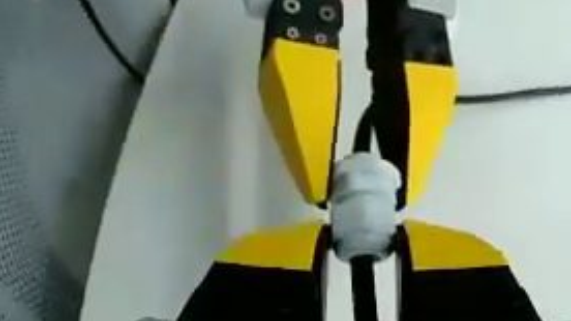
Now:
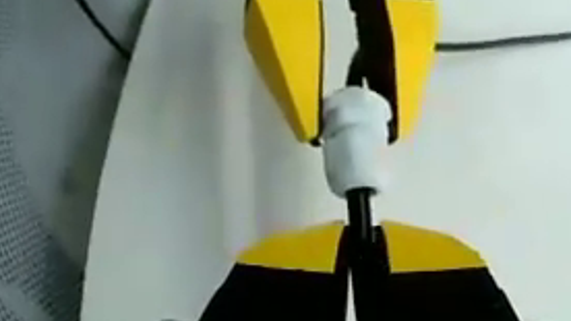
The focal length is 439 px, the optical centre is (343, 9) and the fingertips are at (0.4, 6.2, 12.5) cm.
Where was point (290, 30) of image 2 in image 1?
[307, 92]
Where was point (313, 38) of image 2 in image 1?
[329, 102]
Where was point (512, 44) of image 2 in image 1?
[527, 96]
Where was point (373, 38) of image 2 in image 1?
[389, 100]
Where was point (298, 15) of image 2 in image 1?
[316, 78]
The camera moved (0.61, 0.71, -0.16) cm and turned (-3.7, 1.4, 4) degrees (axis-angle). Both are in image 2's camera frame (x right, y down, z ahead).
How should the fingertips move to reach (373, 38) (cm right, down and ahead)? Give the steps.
In image 1: (389, 100)
Lens distortion: too large to triangulate
Depth ≈ 15.9 cm
Right of the camera = (x - centre x) * depth / focal length = (373 - 343) * 15.9 / 439 = 1.1 cm
Down from the camera = (y - centre y) * depth / focal length = (38 - 9) * 15.9 / 439 = 1.1 cm
From the fingertips = (right, down, depth) - fingertips = (1.1, 1.1, 15.9) - (0.4, 6.2, 12.5) = (0.7, -5.1, 3.4) cm
Is that point where the fingertips would close? no
